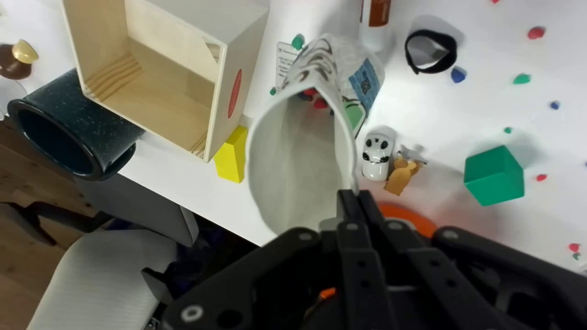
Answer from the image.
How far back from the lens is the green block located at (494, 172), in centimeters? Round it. 24 centimeters.
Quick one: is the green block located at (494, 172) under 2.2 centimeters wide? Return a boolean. False
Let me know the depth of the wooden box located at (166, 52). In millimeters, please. 313 millimeters.
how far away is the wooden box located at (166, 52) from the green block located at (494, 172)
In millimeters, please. 295 millimeters.
